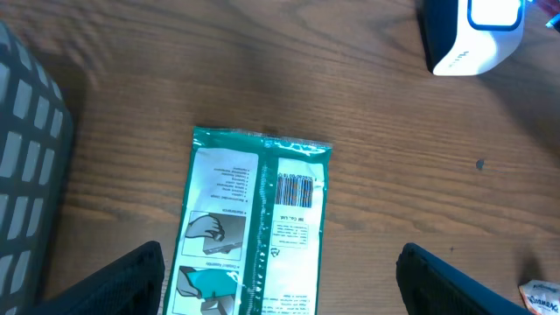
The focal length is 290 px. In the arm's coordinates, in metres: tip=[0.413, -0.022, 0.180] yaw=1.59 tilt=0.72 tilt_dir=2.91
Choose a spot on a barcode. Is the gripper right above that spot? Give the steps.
Barcode: pixel (294, 185)
Spot straight below the gripper: (240, 238)
Gap right in the image ≈ 0.050 m
Gap up in the image ≈ 0.051 m
Image right, in the arm's axes = (cos(yaw), sin(yaw)) = (cos(1.59), sin(1.59)) = (-0.019, 1.000)
Image up, in the arm's axes = (-sin(yaw), cos(yaw)) = (-1.000, -0.019)
Move = gap right · image right + gap up · image up = 0.050 · (-0.019, 1.000) + 0.051 · (-1.000, -0.019) = (-0.052, 0.049) m
New position = tip + move = (0.413, -0.022) + (-0.052, 0.049) = (0.361, 0.027) m
Length of the move = √((-0.052)² + 0.049²) = 0.071 m
Lined up (within 0.02 m)? 0.071 ≥ 0.02, so no
